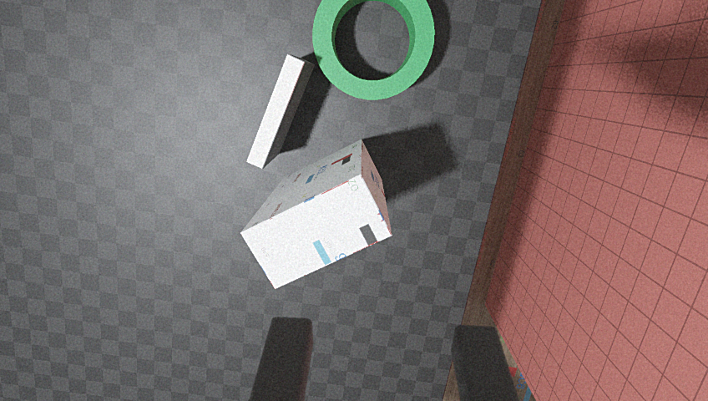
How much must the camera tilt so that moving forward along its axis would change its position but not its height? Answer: 73 degrees
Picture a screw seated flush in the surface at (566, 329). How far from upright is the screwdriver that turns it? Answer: 90 degrees
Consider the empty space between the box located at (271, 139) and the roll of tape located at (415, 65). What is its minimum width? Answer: 0.8 centimeters
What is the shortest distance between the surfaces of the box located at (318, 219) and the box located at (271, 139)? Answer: 2.6 centimeters
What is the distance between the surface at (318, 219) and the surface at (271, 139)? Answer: 11.4 centimeters
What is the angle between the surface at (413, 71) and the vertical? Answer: 90 degrees
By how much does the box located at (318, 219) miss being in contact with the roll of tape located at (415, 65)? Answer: 4.4 centimeters
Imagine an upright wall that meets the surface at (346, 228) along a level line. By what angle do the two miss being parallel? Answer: 90 degrees
